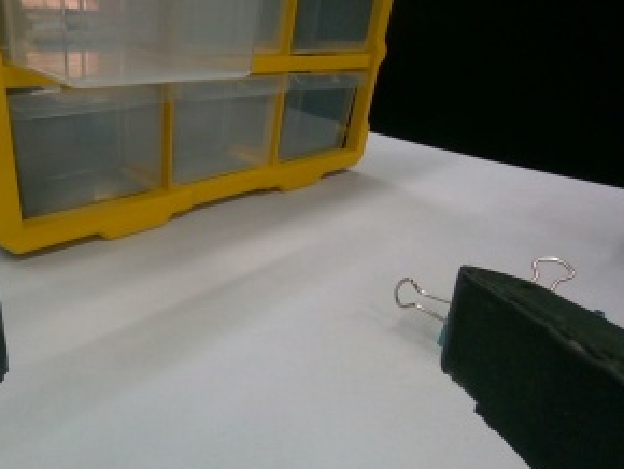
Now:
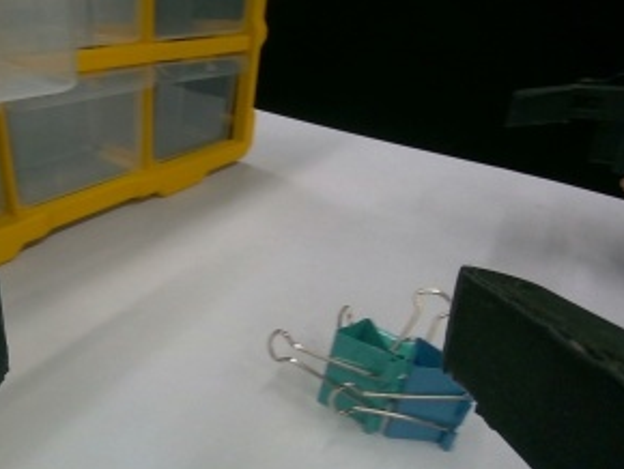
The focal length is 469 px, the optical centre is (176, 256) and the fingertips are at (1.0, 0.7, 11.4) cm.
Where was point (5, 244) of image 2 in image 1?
[159, 211]
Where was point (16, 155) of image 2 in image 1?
[173, 140]
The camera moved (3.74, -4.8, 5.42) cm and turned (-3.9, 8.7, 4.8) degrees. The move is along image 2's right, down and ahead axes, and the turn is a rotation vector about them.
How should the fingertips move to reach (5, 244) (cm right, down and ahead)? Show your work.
Same point in image 1: (159, 211)
Lens distortion: small
With the camera's turn undone = (159, 211) rotated by (3.9, -8.7, -4.8) degrees = (81, 182)
Parallax in x = 81 - 5 = 76 px
Pixels from centre = 81 - 176 = -95 px
Depth = (focal length * move right - pixels from centre * move ahead) / parallax = (469 * 3.74 - (-95) * 5.42) / 76 = (1754.06 - (-514.9)) / 76 = 2268.96 / 76 = 29.9 cm
Right of the camera = (x - centre x) * depth / focal length = (5 - 176) * 29.9 / 469 = -10.9 cm
Down from the camera = (y - centre y) * depth / focal length = (244 - 256) * 29.9 / 469 = -0.8 cm
From the fingertips = (right, down, depth) - fingertips = (-10.9, -0.8, 29.9) - (1.0, 0.7, 11.4) = (-11.9, -1.5, 18.5) cm
Between the fingers? no
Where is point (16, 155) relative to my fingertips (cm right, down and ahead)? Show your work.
Same point in image 1: (173, 140)
Lens distortion: small
With the camera's turn undone = (173, 140) rotated by (3.9, -8.7, -4.8) degrees = (89, 107)
Parallax in x = 89 - 16 = 73 px
Pixels from centre = 89 - 176 = -87 px
Depth = (focal length * move right - pixels from centre * move ahead) / parallax = (469 * 3.74 - (-87) * 5.42) / 73 = (1754.06 - (-471.54)) / 73 = 2225.6 / 73 = 30.5 cm
Right of the camera = (x - centre x) * depth / focal length = (16 - 176) * 30.5 / 469 = -10.4 cm
Down from the camera = (y - centre y) * depth / focal length = (155 - 256) * 30.5 / 469 = -6.6 cm
From the fingertips = (right, down, depth) - fingertips = (-10.4, -6.6, 30.5) - (1.0, 0.7, 11.4) = (-11.4, -7.3, 19.1) cm
Between the fingers? no
